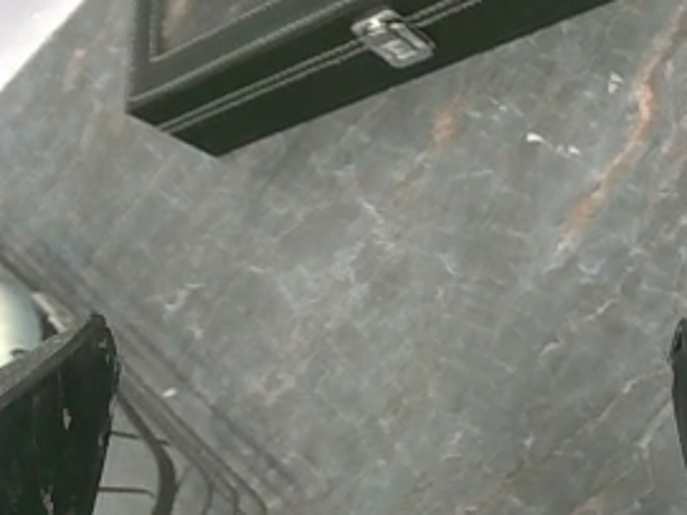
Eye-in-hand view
- how much farther is the point at (356,262) compared to the point at (528,488)
Report lengths in cm.
- ~9.8 cm
- Find the depth of the point at (59,473). Report lengths in cm.
- ~13.1 cm
- Not the pixel distance, the real one: how far is the point at (356,262) from the point at (302,473)? Report lengths in cm.
- ~11.5 cm
- Let me check the distance from the point at (34,498) to the point at (11,305). Report lengths in cm.
- ~55.3 cm
- Quick sanity check: the point at (449,346) more than 32 cm out from the camera? (Y/N)
- Y
- Relative to the camera, is the point at (302,473) farther off than the point at (11,305)? (Y/N)
- N
- What depth does the camera see the point at (34,498) at? Report lengths in cm.
- ~12.2 cm
